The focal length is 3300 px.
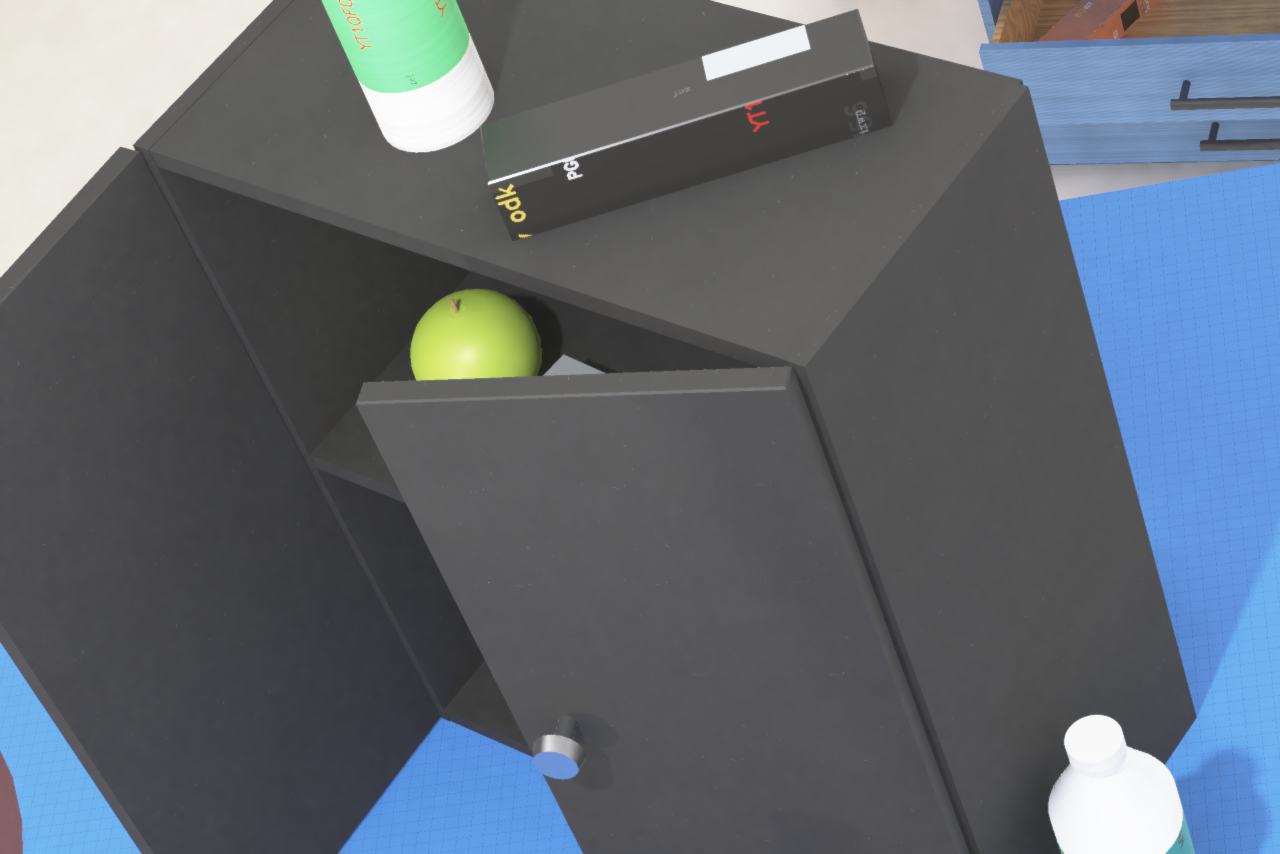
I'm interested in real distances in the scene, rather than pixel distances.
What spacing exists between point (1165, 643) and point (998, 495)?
242 millimetres

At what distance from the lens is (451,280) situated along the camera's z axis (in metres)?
1.935

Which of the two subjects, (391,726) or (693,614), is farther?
(391,726)

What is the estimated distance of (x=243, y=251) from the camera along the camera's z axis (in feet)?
5.869

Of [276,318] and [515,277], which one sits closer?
[515,277]

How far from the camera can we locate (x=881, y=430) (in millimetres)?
1534

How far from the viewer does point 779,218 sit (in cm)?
153.9

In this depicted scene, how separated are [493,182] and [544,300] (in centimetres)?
35.9

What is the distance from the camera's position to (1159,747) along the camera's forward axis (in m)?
1.865

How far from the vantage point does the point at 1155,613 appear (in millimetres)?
1814

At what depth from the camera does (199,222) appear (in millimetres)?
1756

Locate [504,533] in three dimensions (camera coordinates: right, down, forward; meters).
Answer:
(-0.065, 0.051, 1.587)

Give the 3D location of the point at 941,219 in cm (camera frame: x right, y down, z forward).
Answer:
(13.9, -9.6, 152.4)

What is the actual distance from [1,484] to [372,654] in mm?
350

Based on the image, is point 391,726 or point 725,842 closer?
point 725,842

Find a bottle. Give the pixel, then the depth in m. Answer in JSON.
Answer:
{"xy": [1115, 797], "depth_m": 1.687}

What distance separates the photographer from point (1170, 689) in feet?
6.088

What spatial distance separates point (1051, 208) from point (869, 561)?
0.196m
